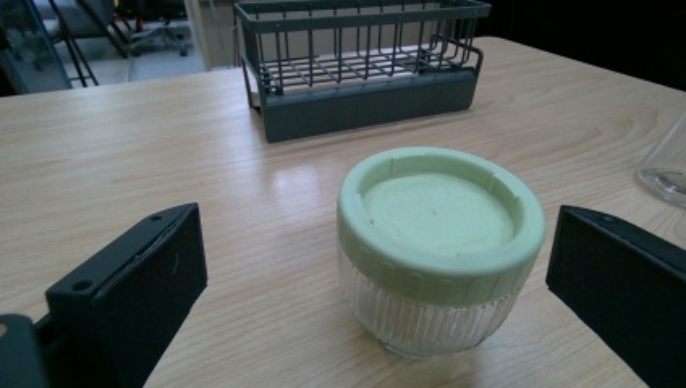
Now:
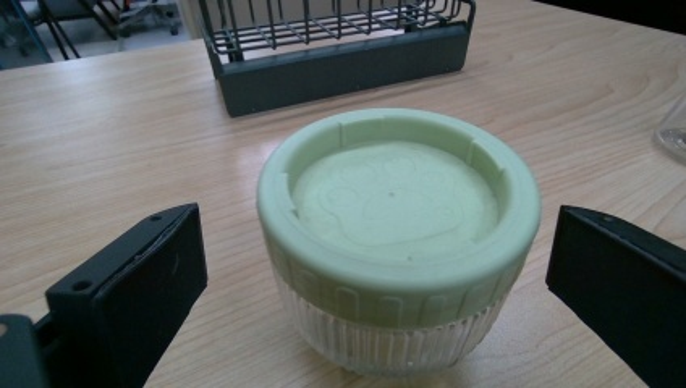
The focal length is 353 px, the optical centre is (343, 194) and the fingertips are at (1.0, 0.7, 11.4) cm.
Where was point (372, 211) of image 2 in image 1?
[421, 224]
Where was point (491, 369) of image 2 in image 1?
[503, 355]
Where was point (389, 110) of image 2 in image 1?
[427, 149]
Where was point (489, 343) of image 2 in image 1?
[501, 336]
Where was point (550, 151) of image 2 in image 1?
[548, 183]
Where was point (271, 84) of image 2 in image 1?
[304, 116]
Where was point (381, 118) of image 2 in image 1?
[422, 155]
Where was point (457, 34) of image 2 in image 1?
[466, 78]
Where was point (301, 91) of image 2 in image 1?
[329, 122]
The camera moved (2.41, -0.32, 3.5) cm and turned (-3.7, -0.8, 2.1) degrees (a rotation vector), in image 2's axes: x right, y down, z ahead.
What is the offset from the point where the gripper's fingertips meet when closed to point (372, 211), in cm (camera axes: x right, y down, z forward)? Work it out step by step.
Match in image 1: (421, 224)
Lens distortion: small
Without the rotation = (421, 224) rotated by (3.7, 0.8, -2.1) degrees = (427, 198)
Shift in x = 427 - 372 = 55 px
Pixels from centre = 427 - 343 = 84 px
Depth = (focal length × move right - pixels from centre × move ahead) / shift = (353 × 2.41 - 84 × 3.5) / 55 = (850.73 - 294) / 55 = 556.73 / 55 = 10.1 cm
Right of the camera = (x - centre x) × depth / focal length = (372 - 343) × 10.1 / 353 = 0.8 cm
Down from the camera = (y - centre y) × depth / focal length = (211 - 194) × 10.1 / 353 = 0.5 cm
Offset = (right, down, depth) - fingertips = (0.8, 0.5, 10.1) - (1.0, 0.7, 11.4) = (-0.2, -0.2, -1.3) cm
Would closing now pinch that exact spot? yes
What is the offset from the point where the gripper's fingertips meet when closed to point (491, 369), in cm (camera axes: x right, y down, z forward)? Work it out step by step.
Match in image 1: (503, 355)
Lens distortion: small
Without the rotation = (503, 355) rotated by (3.7, 0.8, -2.1) degrees = (510, 323)
Shift in y = 323 - 369 = -46 px
Pixels from centre = 323 - 194 = 129 px
Depth = (focal length × move down - pixels from centre × move ahead) / shift = (353 × (-0.32) - 129 × 3.5) / (-46) = (-112.96 - 451.5) / (-46) = -564.46 / (-46) = 12.3 cm
Right of the camera = (x - centre x) × depth / focal length = (491 - 343) × 12.3 / 353 = 5.2 cm
Down from the camera = (y - centre y) × depth / focal length = (369 - 194) × 12.3 / 353 = 6.1 cm
Offset = (right, down, depth) - fingertips = (5.2, 6.1, 12.3) - (1.0, 0.7, 11.4) = (4.2, 5.4, 0.9) cm
Would closing now pinch that exact spot? no
